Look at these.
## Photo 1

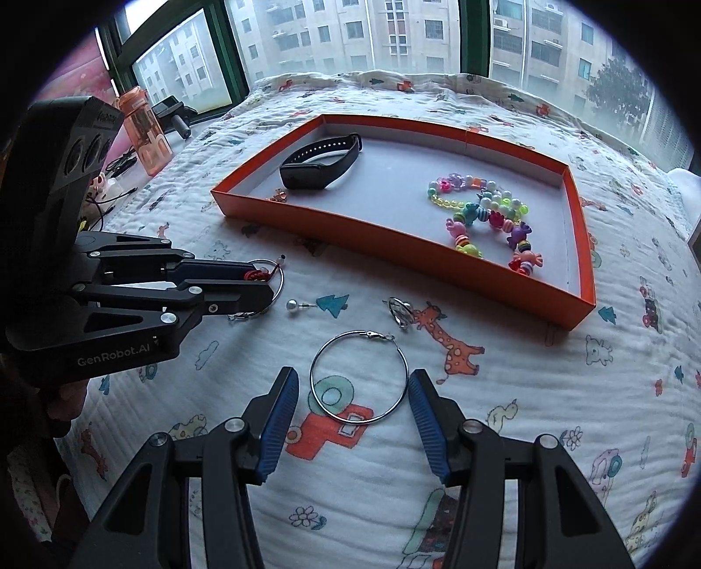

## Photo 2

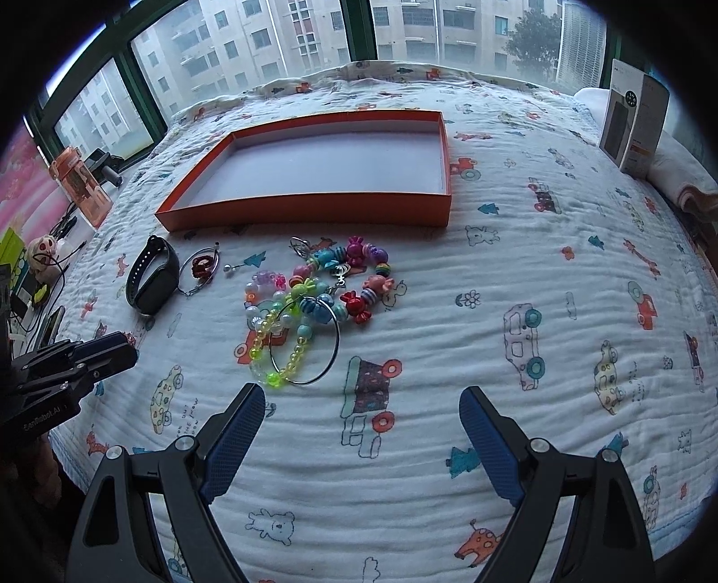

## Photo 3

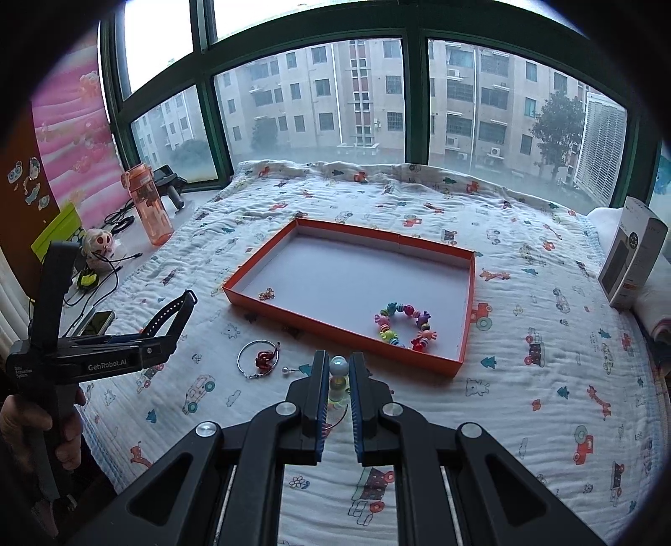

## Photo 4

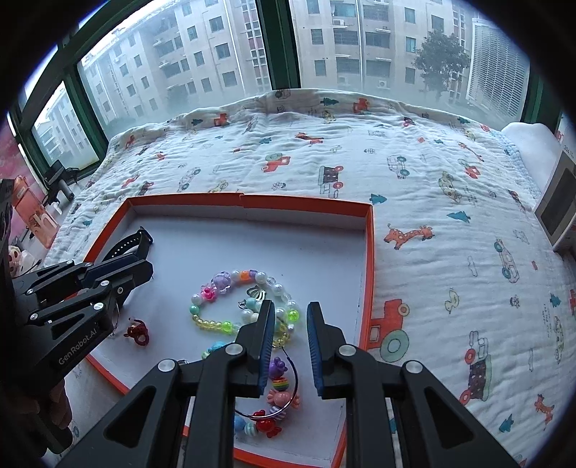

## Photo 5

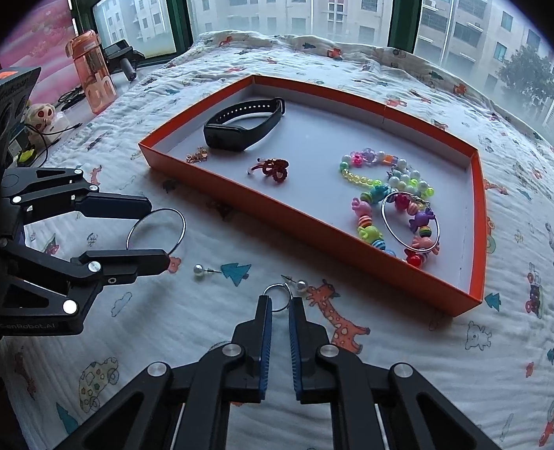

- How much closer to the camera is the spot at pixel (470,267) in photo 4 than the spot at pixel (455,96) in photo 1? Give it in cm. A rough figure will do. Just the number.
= 20
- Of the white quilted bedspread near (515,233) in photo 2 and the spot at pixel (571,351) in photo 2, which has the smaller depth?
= spot at pixel (571,351) in photo 2
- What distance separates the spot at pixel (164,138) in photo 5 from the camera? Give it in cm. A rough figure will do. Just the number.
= 22
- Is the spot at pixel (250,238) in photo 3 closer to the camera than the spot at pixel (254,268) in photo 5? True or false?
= false
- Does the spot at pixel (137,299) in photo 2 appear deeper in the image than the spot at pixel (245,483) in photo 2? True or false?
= true
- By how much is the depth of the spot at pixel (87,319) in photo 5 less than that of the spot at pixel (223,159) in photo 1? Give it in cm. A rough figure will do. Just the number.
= 20
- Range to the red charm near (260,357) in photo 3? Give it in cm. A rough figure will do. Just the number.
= 26
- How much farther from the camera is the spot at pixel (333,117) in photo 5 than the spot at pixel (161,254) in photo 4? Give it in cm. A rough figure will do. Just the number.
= 5
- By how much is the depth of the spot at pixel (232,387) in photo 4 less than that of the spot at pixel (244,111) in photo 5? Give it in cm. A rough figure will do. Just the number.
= 20
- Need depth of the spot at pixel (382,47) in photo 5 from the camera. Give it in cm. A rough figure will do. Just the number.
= 36
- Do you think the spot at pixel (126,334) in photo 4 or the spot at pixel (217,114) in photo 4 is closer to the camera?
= spot at pixel (126,334) in photo 4
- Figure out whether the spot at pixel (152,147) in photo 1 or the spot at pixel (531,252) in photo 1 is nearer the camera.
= spot at pixel (531,252) in photo 1
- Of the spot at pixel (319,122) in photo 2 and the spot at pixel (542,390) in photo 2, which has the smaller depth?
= spot at pixel (542,390) in photo 2
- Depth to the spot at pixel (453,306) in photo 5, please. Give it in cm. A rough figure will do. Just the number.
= 11
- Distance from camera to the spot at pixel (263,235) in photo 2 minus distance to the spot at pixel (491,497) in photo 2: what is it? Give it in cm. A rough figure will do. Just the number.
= 12
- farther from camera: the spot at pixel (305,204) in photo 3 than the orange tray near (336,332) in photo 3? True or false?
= true
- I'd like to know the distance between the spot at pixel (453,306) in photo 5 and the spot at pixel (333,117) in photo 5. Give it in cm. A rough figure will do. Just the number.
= 23
